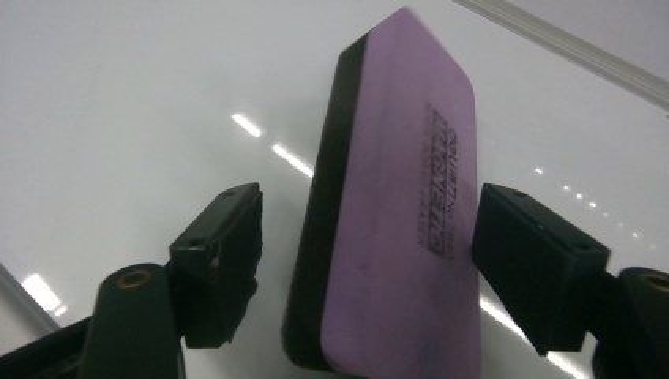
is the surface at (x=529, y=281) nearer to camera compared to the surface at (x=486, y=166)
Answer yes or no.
yes
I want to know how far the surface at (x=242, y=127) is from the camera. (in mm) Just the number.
150
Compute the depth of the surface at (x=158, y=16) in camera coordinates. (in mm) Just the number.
176
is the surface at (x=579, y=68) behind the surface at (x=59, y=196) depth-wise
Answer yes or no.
yes
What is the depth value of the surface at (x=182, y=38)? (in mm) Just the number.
170
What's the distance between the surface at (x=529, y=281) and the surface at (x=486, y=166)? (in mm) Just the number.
86
